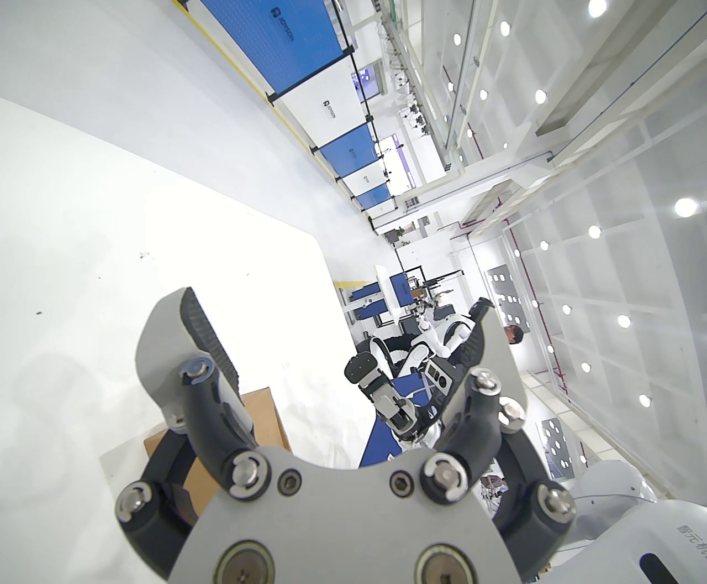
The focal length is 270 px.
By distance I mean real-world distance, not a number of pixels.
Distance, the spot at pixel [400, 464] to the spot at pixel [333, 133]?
Roughly 4.75 m.
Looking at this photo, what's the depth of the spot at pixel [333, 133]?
That's 4.03 m.
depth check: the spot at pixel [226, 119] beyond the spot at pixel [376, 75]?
No.
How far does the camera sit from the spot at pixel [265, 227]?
Roughly 0.56 m from the viewpoint.
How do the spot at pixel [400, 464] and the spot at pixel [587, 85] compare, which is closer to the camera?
The spot at pixel [400, 464] is closer.
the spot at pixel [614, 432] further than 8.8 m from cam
No.
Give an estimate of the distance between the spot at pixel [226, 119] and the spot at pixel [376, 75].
5.16 m
